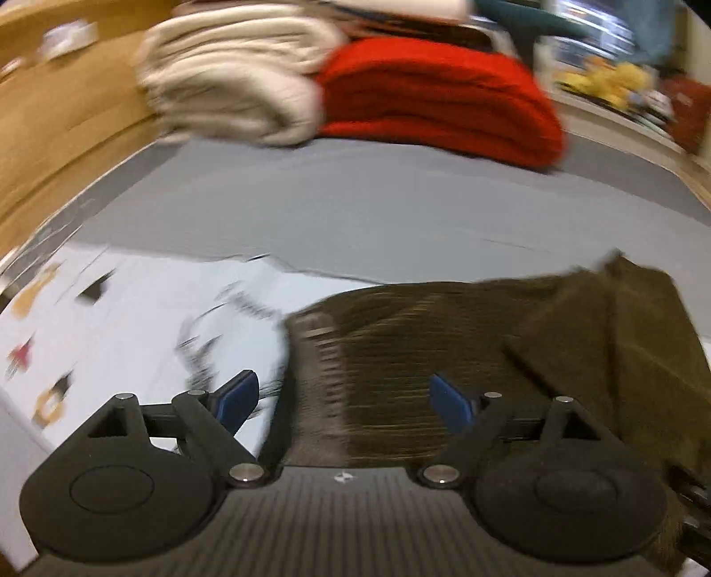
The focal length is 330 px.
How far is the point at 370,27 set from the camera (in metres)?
0.60

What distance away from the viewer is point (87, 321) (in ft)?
1.14

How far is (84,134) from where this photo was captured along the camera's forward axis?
60.9cm

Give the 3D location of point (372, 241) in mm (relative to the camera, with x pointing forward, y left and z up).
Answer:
(437, -34, 73)

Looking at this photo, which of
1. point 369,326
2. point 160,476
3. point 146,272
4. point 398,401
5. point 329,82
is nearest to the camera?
point 160,476

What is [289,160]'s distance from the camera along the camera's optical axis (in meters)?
0.66

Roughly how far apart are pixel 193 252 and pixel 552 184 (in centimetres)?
69.6

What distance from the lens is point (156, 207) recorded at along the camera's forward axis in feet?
1.80

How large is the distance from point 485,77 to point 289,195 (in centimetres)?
46.0

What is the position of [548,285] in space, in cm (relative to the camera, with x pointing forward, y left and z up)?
(34.8, -24.2, 1.4)

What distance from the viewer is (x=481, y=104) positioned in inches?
22.28

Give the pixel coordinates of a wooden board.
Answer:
(66, 111)

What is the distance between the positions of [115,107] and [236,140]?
0.41 m

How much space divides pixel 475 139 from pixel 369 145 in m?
0.24

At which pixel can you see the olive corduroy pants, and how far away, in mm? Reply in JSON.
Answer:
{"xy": [489, 355], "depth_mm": 285}

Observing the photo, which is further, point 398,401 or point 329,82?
point 329,82

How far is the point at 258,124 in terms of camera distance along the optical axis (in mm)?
706

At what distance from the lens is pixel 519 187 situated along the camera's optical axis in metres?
0.56

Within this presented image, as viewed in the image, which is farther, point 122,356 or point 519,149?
point 519,149
